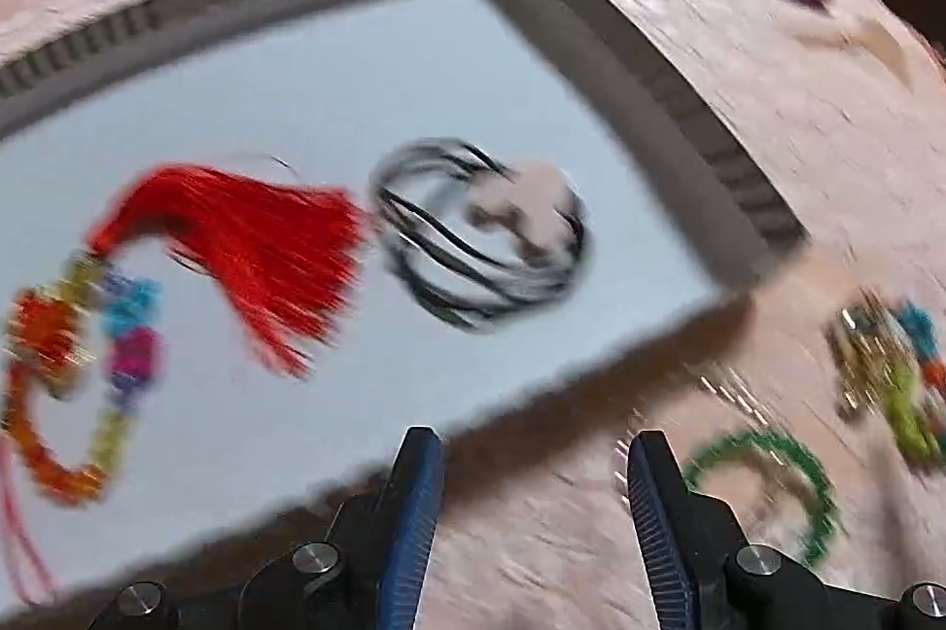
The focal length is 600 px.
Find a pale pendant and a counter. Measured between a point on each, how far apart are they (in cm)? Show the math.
Pale pendant: pixel (487, 240), depth ≈ 20.9 cm
Counter: pixel (881, 138), depth ≈ 29.0 cm
Offset across the image ≈ 22.6 cm
Depth offset = 29.0 − 20.9 = 8.1 cm
Total distance = √(offset across the image² + depth offset²) = √(22.6² + 8.1²) = 24.0 cm
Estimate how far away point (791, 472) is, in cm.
18.9
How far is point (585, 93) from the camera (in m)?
0.25
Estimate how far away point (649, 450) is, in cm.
11.2
